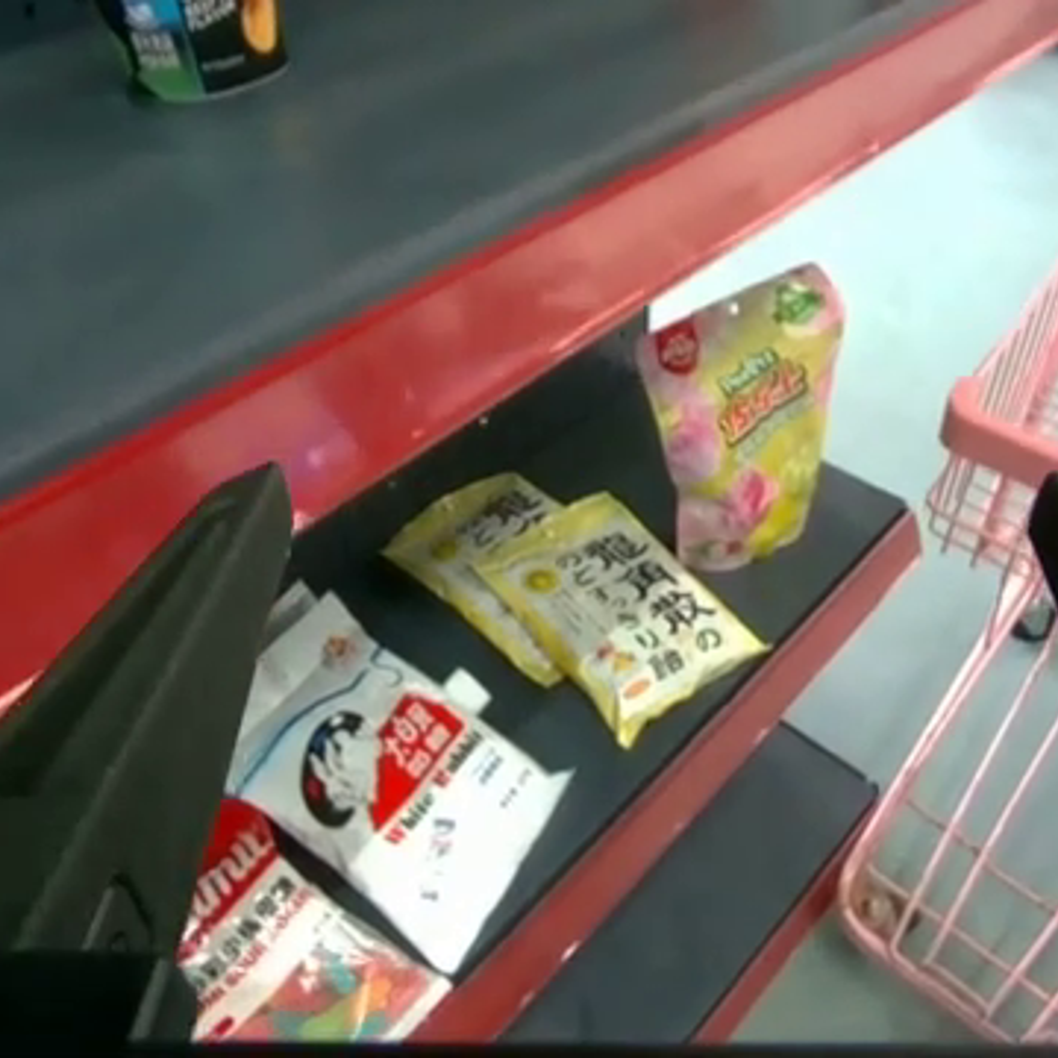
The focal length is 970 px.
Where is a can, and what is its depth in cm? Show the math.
Location: (201, 45)
Opposite edges: (124, 51), (286, 51)
Size in the image = 286 - 124 = 162 px
Actual size ~ 5.7 cm
Depth = focal length * actual size / size in the image = 970 * 5.7 / 162 = 34.1 cm
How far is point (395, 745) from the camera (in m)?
0.58
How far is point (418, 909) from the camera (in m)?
0.53
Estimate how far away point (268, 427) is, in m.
0.24
